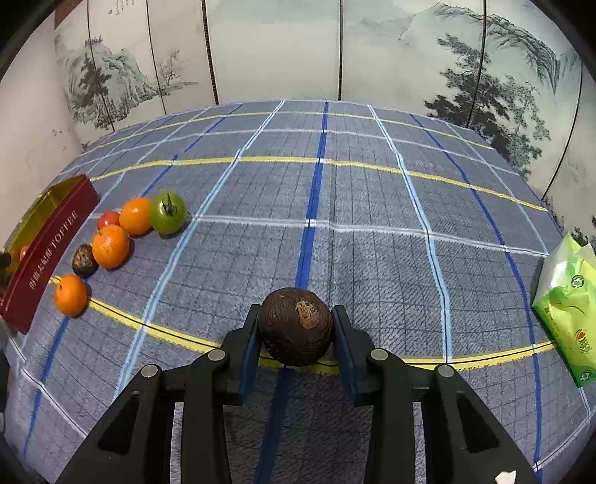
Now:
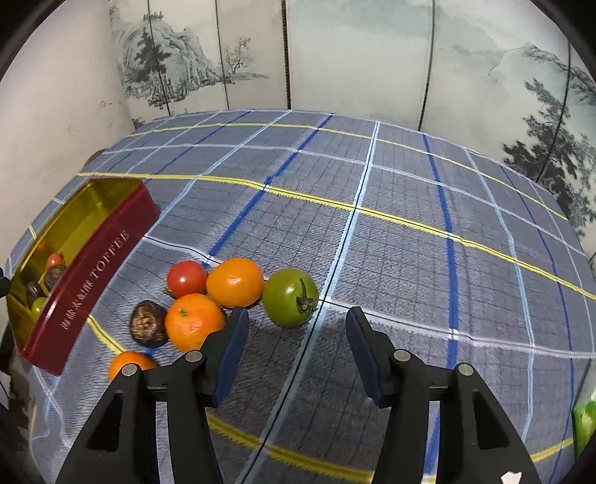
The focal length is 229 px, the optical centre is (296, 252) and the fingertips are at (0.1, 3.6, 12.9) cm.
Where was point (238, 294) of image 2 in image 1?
[137, 220]
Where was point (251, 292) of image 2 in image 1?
[146, 217]
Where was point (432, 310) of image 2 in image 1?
[289, 209]
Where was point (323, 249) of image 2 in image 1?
[204, 188]
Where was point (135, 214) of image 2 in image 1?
[81, 198]
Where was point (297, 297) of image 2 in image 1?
[163, 205]
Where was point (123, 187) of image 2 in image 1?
[72, 183]
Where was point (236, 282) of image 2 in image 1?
[135, 211]
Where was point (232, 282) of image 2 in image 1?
[132, 211]
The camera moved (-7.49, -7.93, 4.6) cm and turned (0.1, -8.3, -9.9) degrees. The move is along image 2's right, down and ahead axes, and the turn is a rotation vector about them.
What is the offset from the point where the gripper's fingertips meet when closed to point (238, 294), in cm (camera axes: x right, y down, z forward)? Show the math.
Match in image 1: (137, 220)
Lens distortion: too large to triangulate
Estimated depth ~ 14.2 cm
Right of the camera = (x - centre x) * depth / focal length = (238 - 296) * 14.2 / 229 = -3.6 cm
Down from the camera = (y - centre y) * depth / focal length = (294 - 252) * 14.2 / 229 = 2.6 cm
Offset = (right, down, depth) - fingertips = (-3.6, 2.6, 14.2) - (0.1, 3.6, 12.9) = (-3.7, -1.0, 1.3) cm
If I closed now, would that point be between the fingertips? maybe
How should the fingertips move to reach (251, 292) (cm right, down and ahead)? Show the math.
Match in image 1: (146, 217)
Lens distortion: too large to triangulate
Estimated depth ~ 14.5 cm
Right of the camera = (x - centre x) * depth / focal length = (251 - 296) * 14.5 / 229 = -2.8 cm
Down from the camera = (y - centre y) * depth / focal length = (292 - 252) * 14.5 / 229 = 2.5 cm
Offset = (right, down, depth) - fingertips = (-2.8, 2.5, 14.5) - (0.1, 3.6, 12.9) = (-2.9, -1.1, 1.6) cm
If I closed now, would that point be between the fingertips? no
